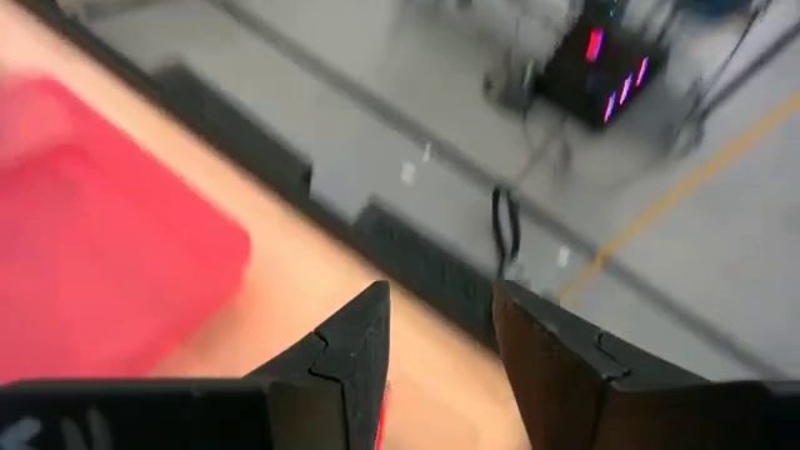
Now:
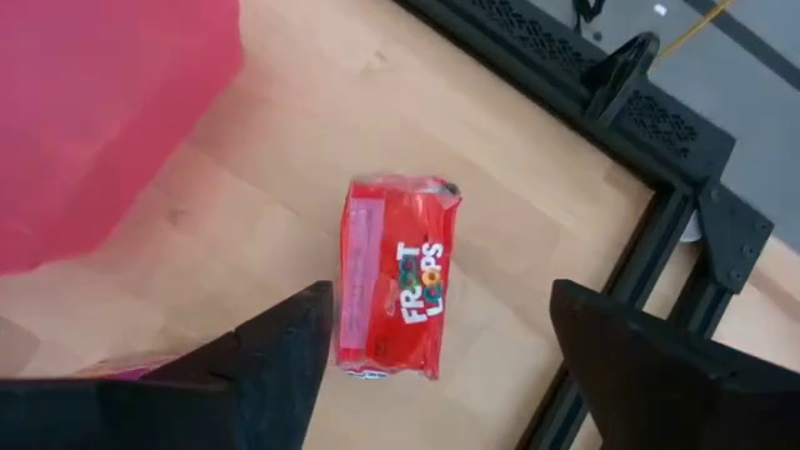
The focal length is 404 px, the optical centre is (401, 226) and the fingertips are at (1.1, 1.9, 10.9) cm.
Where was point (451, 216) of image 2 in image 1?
[386, 405]
